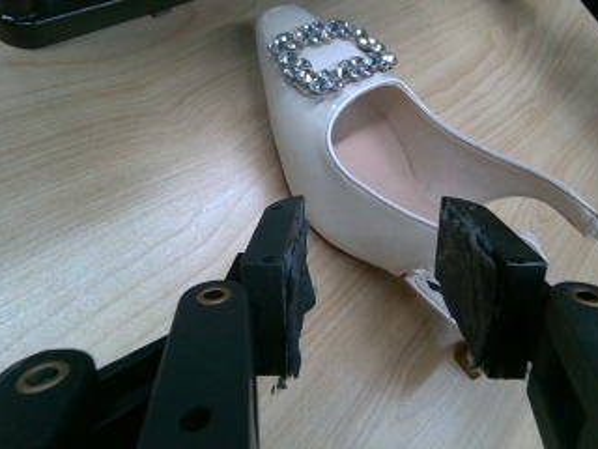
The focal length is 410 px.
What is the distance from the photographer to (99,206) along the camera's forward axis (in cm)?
16.8

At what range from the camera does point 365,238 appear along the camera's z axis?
0.168 metres

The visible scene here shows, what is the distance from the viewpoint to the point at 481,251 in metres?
0.078

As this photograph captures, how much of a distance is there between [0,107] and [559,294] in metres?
0.199

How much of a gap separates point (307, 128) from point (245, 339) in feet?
0.427

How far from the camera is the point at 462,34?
30.8 centimetres

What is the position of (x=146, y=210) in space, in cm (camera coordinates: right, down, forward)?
(-6.3, -0.6, 17.4)

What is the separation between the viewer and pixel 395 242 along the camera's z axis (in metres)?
0.158

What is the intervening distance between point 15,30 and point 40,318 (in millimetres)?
115

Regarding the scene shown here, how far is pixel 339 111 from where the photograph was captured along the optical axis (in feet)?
0.578

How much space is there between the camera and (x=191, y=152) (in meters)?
0.190

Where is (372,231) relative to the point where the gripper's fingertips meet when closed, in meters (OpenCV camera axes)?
(0.011, 0.001, 0.054)

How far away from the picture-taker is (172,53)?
0.205 metres

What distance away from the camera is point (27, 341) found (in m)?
0.144

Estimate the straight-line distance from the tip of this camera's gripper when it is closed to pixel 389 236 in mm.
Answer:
52

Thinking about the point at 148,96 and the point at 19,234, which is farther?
the point at 148,96

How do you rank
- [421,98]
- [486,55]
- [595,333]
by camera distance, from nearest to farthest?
1. [595,333]
2. [421,98]
3. [486,55]

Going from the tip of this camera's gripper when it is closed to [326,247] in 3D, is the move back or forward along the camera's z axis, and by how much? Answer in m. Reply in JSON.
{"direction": "forward", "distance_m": 0.088}

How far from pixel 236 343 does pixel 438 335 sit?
169 millimetres

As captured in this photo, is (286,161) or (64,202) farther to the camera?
(286,161)

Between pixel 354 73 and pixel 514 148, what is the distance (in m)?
0.168

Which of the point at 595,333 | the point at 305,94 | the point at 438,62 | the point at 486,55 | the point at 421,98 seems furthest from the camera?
the point at 486,55

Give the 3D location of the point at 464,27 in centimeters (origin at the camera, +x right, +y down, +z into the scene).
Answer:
(13.2, -15.8, 31.2)

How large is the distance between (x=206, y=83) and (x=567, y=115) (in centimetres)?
30.2

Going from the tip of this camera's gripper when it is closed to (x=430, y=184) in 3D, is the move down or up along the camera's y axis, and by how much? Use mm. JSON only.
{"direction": "up", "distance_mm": 23}

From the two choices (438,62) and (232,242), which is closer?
(232,242)

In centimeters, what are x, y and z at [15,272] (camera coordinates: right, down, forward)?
(-9.9, 1.7, 15.0)
